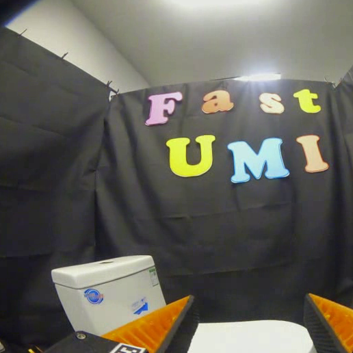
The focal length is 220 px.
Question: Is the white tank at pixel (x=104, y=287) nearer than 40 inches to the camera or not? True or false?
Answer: true

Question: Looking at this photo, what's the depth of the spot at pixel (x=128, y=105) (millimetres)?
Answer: roughly 1679 millimetres

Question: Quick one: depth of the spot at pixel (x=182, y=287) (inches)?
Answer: roughly 48 inches

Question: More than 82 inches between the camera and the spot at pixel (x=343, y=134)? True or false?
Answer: false

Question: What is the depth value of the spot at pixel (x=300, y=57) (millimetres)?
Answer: roughly 2107 millimetres

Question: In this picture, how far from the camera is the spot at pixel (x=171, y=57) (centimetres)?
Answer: roughly 267 centimetres

